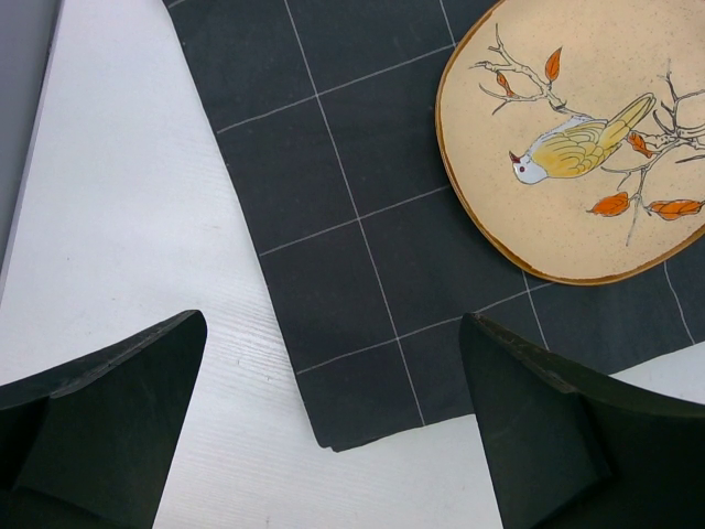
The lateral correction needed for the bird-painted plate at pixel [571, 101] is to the right.
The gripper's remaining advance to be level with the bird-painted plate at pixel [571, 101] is 185 millimetres.
